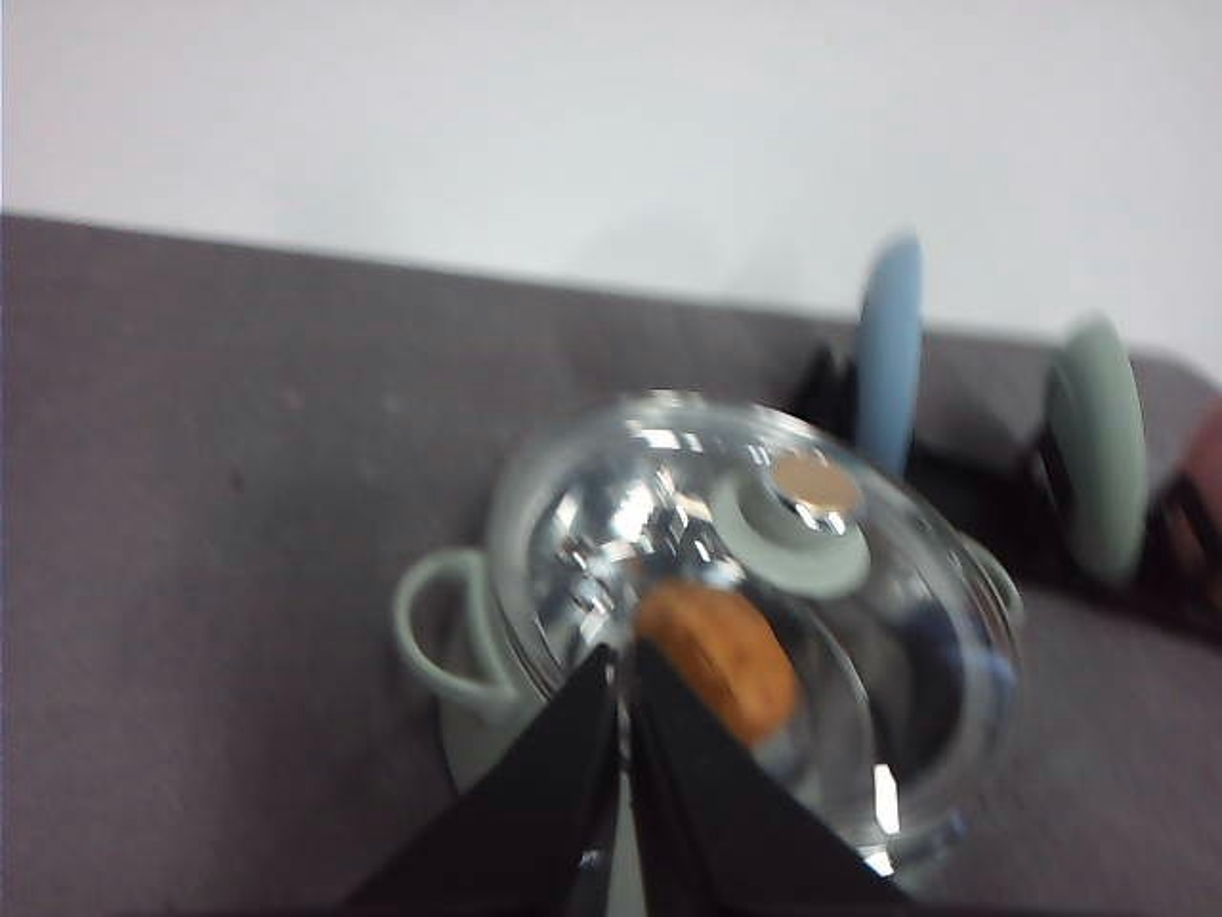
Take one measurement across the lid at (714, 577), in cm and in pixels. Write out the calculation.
Physical span ≈ 23.9 cm
Opposite edges: (506, 472), (1002, 724)
Apparent span = sqrt((1002 - 506)^2 + (724 - 472)^2) = 556 px
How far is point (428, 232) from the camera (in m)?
0.758
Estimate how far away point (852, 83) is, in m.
0.772
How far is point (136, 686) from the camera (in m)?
0.417
